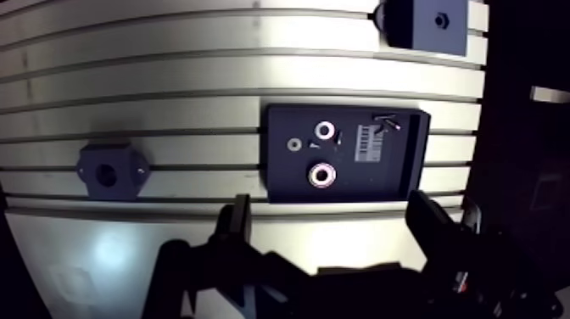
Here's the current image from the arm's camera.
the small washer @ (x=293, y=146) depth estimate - 42 centimetres
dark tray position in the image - (x=399, y=165)
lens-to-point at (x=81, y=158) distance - 40 centimetres
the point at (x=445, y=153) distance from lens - 43 centimetres
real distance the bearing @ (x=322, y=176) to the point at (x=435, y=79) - 21 centimetres
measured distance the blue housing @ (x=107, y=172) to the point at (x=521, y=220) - 224 centimetres
